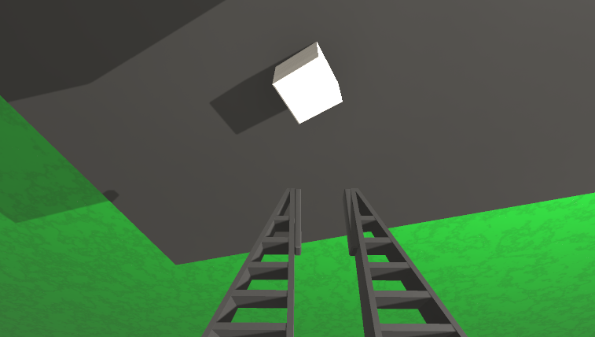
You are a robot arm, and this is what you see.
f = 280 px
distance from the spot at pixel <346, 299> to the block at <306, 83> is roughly 2.384 meters
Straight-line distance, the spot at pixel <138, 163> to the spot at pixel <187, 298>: 2.412 meters.
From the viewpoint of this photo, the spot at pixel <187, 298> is 2.282 meters away.
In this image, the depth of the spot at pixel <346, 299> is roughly 2.253 meters.
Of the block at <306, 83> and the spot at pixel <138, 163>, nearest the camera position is the block at <306, 83>.
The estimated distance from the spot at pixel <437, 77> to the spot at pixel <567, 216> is 2.027 meters.
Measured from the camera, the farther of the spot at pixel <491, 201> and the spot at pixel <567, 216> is the spot at pixel <567, 216>.
